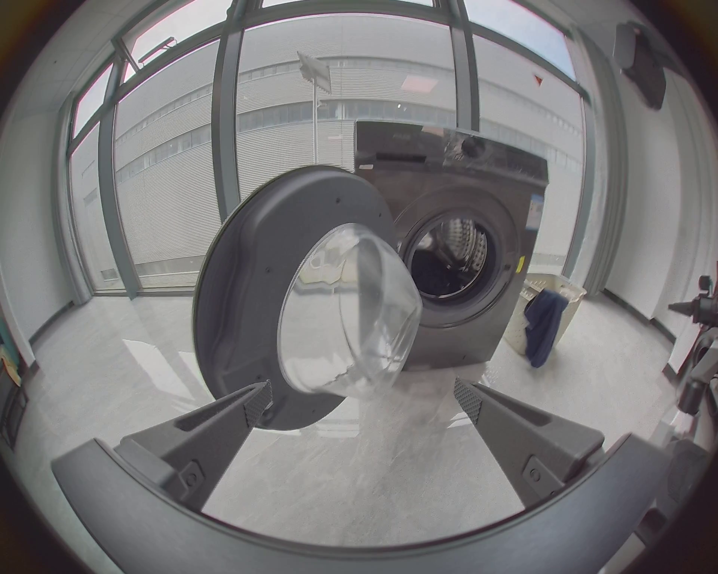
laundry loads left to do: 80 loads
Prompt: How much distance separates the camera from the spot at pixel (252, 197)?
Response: 16.3 cm

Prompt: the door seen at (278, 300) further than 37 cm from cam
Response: no

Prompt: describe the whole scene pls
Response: A dark grey front-loading washing machine stands open in a bright room with tall windows behind it. A light-coloured basket with a dark blue cloth hanging over its side sits to the right of the machine. Two gripper fingers reach in from the bottom of the view.

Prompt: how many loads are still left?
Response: 80 loads

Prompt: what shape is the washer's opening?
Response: Round

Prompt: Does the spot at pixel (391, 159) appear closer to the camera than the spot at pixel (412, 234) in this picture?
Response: yes

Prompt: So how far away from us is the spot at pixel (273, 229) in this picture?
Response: 16.9 cm

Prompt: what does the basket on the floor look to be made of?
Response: It looks like plastic.

